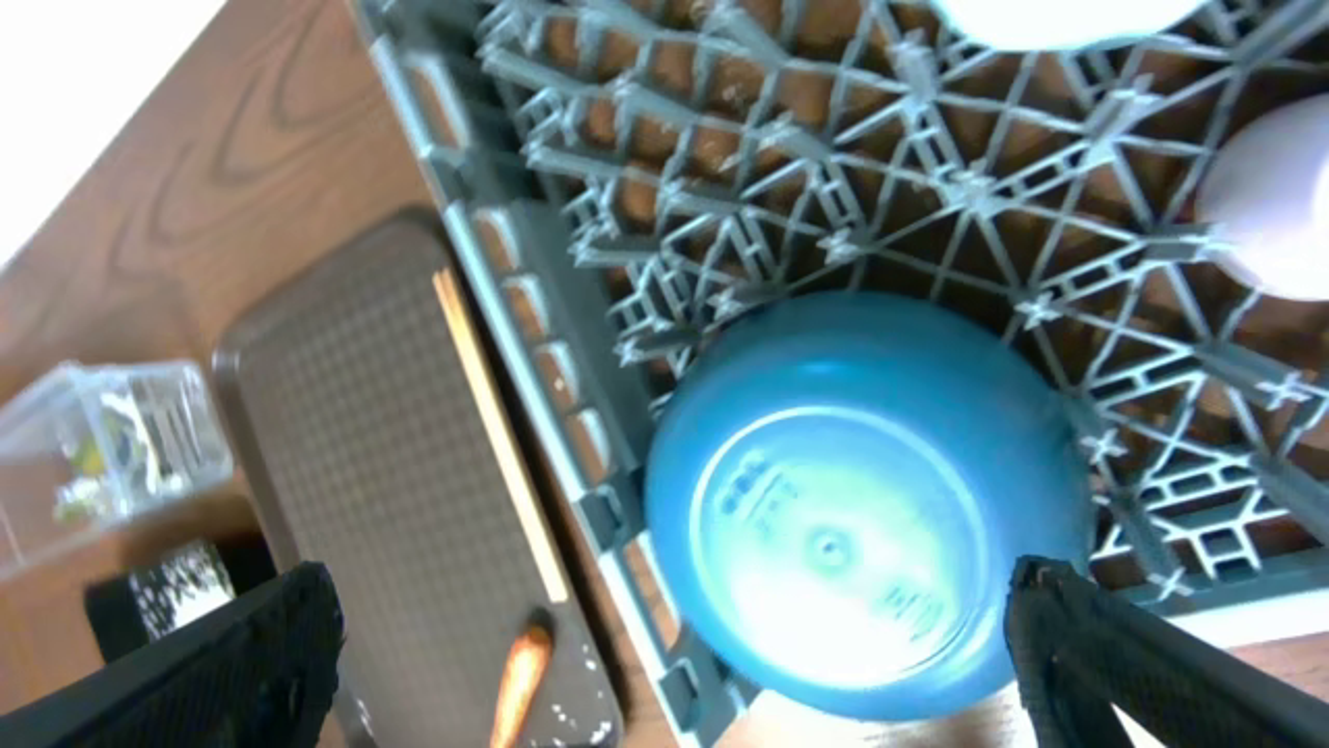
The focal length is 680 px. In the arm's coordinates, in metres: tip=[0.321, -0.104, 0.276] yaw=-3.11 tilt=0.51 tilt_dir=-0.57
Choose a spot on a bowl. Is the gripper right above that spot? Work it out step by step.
Bowl: pixel (864, 466)
Spot straight below the gripper: (859, 400)
Error right in the picture ≈ 0.003 m
Error up in the picture ≈ -0.025 m
Picture right, in the arm's axes = (cos(yaw), sin(yaw)) = (cos(-3.11), sin(-3.11)) = (-1.000, -0.032)
Picture up, in the arm's axes = (-sin(yaw), cos(yaw)) = (0.032, -1.000)
Move = error right × picture right + error up × picture up = 0.003 × (-1.000, -0.032) + (-0.025) × (0.032, -1.000) = (-0.004, 0.025) m
New position = tip + move = (0.321, -0.104) + (-0.004, 0.025) = (0.317, -0.079) m
Distance to move = √((-0.004)² + 0.025²) = 0.025 m
Lined up (within 0.02 m)? 0.025 ≥ 0.02, so no
